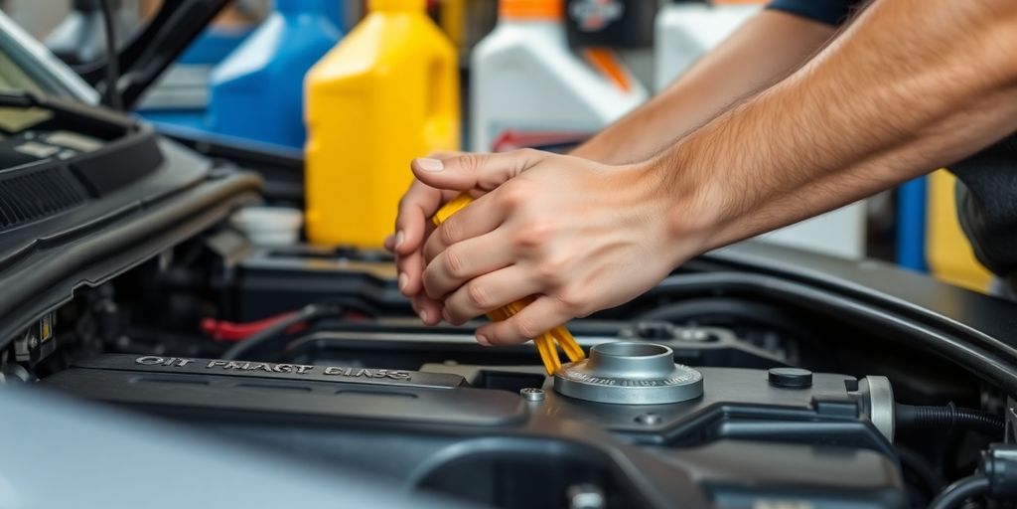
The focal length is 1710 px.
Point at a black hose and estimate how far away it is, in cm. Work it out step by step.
Location: (291, 322)
Edges: (221, 356), (366, 305)
Span in the image = √((366 − 221)² + (356 − 305)²) = 154 px
True span ≈ 9.6 cm
Distance from the camera = focal length × true span ÷ span in the image = 1710 × 9.6 ÷ 154 = 106.6 cm
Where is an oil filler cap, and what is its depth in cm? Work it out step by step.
Location: (630, 376)
Edges: (554, 374), (702, 378)
Span in the image = √((702 − 554)² + (378 − 374)²) = 148 px
True span ≈ 7.1 cm
Distance from the camera = focal length × true span ÷ span in the image = 1710 × 7.1 ÷ 148 = 82.0 cm
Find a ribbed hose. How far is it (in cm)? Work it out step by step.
Location: (947, 419)
Edges: (895, 414), (1003, 424)
Span in the image = √((1003 − 895)² + (424 − 414)²) = 108 px
True span ≈ 5.5 cm
Distance from the camera = focal length × true span ÷ span in the image = 1710 × 5.5 ÷ 108 = 87.1 cm
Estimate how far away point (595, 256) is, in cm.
85.6
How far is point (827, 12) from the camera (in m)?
1.126
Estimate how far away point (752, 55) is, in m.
1.136
